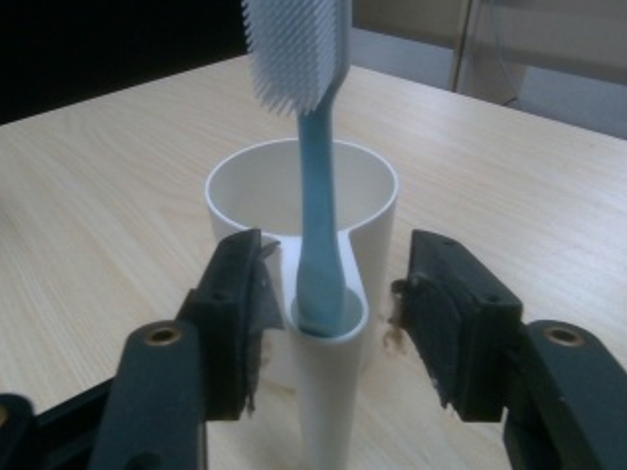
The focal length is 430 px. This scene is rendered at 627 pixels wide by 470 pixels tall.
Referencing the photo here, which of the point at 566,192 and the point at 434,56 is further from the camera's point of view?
the point at 434,56

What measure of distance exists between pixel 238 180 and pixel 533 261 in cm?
19.2

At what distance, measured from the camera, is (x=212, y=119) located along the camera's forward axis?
1.443 ft

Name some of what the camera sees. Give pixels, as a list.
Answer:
- blue toothbrush (313,176)

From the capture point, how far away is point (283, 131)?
0.415 m

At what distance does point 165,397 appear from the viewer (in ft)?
0.181

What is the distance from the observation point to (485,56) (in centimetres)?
135.4

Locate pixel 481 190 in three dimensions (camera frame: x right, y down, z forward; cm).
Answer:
(12.7, -3.4, 33.0)

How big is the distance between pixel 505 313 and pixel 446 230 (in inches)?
9.17

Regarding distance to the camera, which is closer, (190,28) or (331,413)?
(331,413)

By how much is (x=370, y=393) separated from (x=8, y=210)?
1.002 ft

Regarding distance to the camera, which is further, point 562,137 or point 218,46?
point 218,46

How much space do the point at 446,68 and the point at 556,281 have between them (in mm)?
1395

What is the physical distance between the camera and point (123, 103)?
18.92 inches

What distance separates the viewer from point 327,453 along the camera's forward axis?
0.484ft

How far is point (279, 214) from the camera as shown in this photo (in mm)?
205

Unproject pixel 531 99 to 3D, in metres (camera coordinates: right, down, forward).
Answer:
(0.732, -0.457, 1.472)

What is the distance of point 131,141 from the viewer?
40.8 centimetres
